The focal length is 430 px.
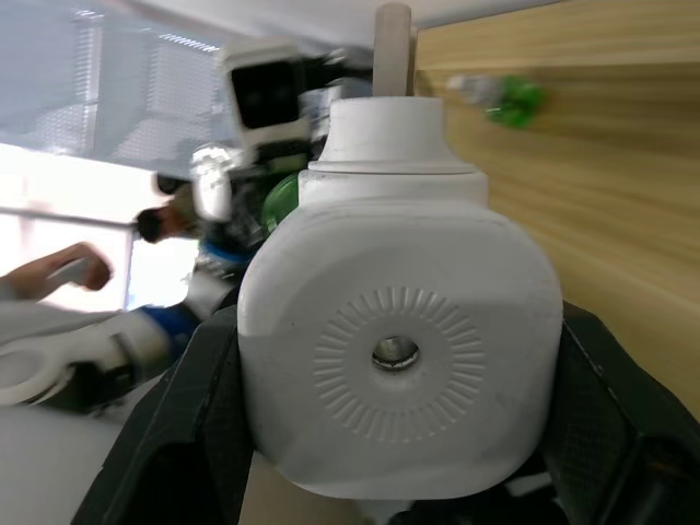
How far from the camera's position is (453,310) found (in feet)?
0.232

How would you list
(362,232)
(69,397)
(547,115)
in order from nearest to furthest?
(362,232)
(69,397)
(547,115)

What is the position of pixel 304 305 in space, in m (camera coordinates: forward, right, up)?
(0.070, -0.008, -0.007)

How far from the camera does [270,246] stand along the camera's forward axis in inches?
2.85

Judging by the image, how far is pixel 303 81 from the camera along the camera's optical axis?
24.2 cm

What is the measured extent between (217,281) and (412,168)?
329mm

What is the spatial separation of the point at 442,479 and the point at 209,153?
11.75 inches

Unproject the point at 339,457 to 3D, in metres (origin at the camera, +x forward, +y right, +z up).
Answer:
(0.079, -0.002, -0.036)

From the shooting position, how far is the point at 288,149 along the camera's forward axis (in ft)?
0.842

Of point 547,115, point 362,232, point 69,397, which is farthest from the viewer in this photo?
point 547,115

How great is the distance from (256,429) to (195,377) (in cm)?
1.8

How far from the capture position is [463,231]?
0.226ft

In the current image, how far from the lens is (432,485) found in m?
0.081

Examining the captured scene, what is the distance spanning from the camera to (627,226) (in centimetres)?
30.6

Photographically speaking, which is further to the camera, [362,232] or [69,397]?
[69,397]

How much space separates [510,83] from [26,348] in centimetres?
42.4

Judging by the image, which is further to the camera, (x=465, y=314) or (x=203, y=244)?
(x=203, y=244)

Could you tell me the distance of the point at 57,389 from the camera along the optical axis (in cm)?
26.7

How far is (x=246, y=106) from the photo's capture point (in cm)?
25.2

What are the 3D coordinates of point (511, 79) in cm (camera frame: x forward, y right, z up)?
(37.1, 14.1, 16.4)

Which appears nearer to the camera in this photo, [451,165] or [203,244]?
[451,165]
